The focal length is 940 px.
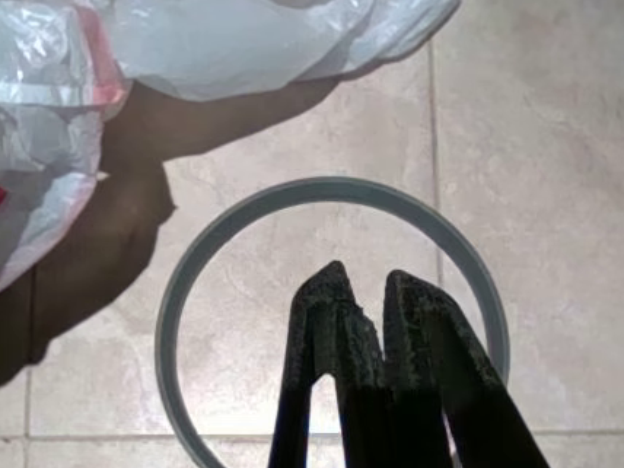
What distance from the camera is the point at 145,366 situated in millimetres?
640

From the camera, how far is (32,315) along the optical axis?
65.4 cm

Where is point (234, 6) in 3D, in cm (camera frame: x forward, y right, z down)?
(60.6, -4.9, -14.1)

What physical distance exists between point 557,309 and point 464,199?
0.100 m

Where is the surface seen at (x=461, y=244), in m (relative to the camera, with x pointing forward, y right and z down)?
(0.644, 0.102, 0.008)

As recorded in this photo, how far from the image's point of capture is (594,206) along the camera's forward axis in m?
0.659

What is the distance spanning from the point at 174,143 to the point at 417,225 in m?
0.181

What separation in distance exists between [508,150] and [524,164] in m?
0.015

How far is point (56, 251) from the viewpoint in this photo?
0.663 metres

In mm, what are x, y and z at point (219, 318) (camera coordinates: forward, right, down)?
(631, -62, 58)

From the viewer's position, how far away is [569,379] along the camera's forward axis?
62.4cm

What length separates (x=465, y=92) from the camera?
68.0 cm

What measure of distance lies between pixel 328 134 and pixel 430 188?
8.1cm

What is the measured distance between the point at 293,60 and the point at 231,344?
0.194m

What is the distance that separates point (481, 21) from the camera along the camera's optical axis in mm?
696

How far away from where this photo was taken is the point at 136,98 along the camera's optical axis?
2.247 ft

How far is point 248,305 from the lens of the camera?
631mm
